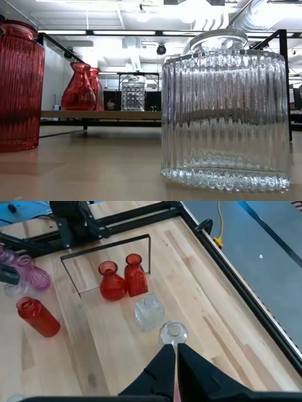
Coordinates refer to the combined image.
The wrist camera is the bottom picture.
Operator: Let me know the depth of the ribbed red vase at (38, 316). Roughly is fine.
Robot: That's 46 centimetres.
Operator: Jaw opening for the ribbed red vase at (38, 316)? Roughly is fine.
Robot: roughly 5 centimetres
